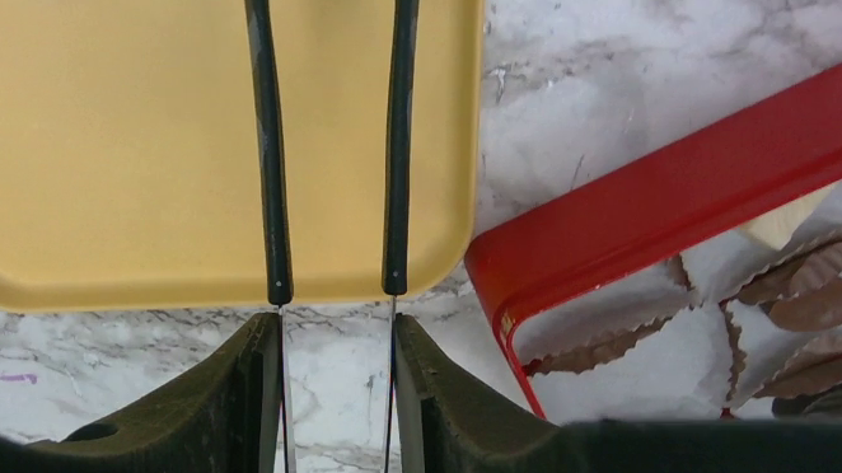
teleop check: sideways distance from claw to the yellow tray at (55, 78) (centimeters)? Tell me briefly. That's 11 centimetres to the left.
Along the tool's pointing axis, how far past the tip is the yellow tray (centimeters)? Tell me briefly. About 10 centimetres along the axis.
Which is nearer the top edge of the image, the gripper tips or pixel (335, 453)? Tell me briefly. The gripper tips are nearer the top of the image than pixel (335, 453).
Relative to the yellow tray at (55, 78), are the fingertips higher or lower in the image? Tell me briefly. In the image, the fingertips appear lower than the yellow tray at (55, 78).
